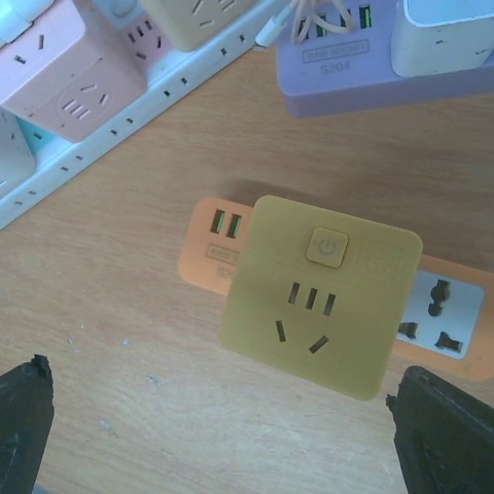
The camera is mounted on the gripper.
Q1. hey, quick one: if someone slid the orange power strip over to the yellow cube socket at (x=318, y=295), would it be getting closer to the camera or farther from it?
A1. Closer.

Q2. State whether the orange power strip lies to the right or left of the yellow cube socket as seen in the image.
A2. Left.

